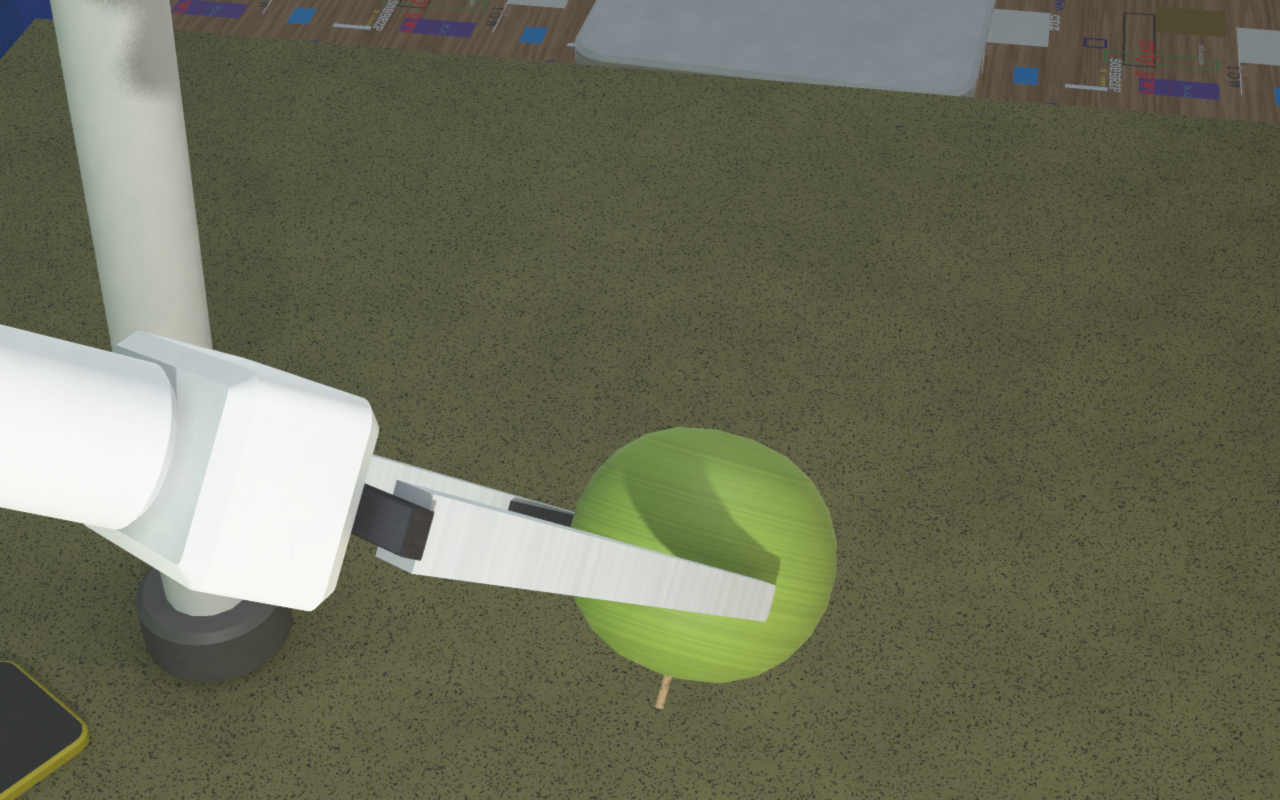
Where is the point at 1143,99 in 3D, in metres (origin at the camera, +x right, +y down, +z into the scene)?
(0.742, -0.443, 2.884)

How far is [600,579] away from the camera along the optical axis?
1.570 ft

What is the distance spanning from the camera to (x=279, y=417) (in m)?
0.435

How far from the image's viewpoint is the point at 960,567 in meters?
1.019

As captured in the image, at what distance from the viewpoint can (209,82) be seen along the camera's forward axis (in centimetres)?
140.0

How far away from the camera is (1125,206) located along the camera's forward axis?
4.137ft

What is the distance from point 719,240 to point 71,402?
834 millimetres

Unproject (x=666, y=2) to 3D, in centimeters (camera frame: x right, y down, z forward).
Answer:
(3.0, -44.8, 220.6)

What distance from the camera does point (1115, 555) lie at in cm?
102.3

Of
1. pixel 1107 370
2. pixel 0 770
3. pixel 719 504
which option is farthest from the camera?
pixel 1107 370

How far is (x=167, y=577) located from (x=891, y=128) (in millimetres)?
622

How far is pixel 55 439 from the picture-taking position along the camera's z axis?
0.430m

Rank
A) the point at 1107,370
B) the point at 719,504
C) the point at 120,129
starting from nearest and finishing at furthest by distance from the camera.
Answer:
the point at 719,504, the point at 120,129, the point at 1107,370

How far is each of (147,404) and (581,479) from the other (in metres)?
0.637

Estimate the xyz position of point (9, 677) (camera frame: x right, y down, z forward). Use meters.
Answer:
(-0.310, 0.137, 0.963)

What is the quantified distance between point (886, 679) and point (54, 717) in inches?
15.91

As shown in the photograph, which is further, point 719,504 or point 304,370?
point 304,370

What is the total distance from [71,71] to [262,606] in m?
0.321

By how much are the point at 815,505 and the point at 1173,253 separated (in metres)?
0.743

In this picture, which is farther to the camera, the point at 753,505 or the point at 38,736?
the point at 38,736

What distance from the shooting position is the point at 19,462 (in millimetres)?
428

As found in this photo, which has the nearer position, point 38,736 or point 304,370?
point 38,736

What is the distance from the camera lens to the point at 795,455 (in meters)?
1.087
